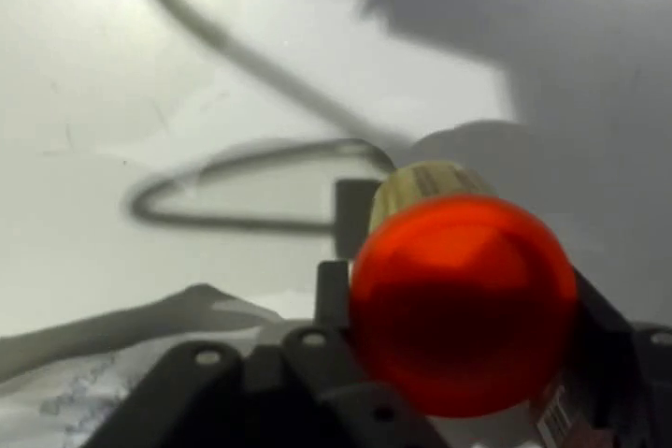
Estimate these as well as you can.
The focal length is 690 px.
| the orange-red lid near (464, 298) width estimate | 4.8 cm |
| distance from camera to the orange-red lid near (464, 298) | 14.6 cm |
